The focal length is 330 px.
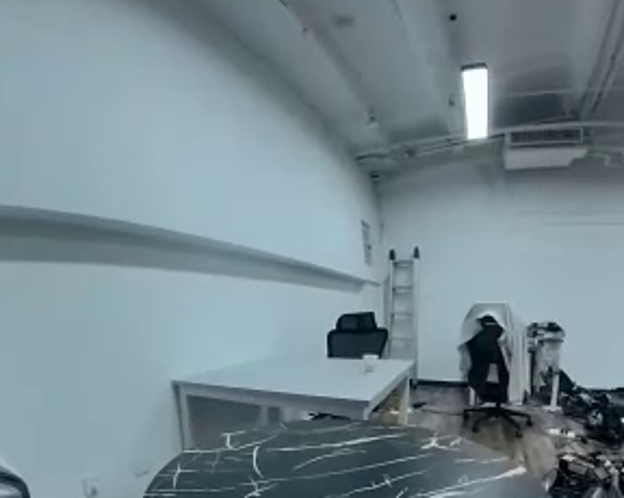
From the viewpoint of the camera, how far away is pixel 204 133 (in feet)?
6.013

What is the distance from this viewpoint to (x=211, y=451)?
2.176 ft

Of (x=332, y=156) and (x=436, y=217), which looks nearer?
(x=332, y=156)

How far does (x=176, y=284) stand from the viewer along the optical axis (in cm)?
160.4

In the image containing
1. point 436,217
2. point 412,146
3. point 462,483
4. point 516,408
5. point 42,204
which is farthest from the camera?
point 436,217

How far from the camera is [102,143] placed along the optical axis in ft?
3.936

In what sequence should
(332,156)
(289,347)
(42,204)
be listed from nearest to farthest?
1. (42,204)
2. (289,347)
3. (332,156)

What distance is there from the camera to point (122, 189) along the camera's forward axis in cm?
124.3

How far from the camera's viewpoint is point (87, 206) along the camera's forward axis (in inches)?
42.41

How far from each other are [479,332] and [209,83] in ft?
8.622

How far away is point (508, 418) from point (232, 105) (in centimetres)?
329.7

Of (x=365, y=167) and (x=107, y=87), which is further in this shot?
(x=365, y=167)

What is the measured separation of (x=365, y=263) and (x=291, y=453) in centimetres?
360.4

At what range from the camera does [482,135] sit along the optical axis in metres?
3.471

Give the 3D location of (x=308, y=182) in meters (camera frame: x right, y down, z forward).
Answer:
(-0.021, -0.578, 3.006)

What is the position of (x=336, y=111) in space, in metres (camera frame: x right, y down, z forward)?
(0.288, -1.441, 3.593)

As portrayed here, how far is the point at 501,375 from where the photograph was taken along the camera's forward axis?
2465 millimetres

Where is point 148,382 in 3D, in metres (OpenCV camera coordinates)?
(-0.751, 0.593, 1.292)

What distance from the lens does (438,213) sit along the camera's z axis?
472.9cm

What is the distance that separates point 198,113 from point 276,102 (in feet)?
3.559

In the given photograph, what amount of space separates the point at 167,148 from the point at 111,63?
477 mm

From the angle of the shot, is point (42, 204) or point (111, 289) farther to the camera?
point (111, 289)

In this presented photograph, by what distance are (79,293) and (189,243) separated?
68.7 centimetres
